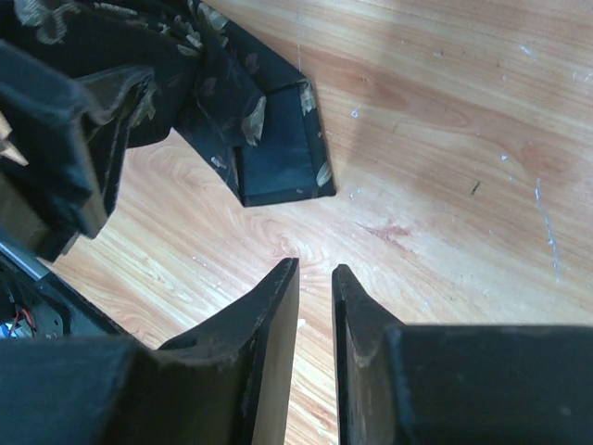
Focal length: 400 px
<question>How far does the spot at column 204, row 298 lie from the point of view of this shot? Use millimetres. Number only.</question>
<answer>290</answer>
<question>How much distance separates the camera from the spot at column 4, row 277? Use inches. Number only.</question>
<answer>17.3</answer>
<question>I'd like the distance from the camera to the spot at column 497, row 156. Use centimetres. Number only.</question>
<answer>15.6</answer>
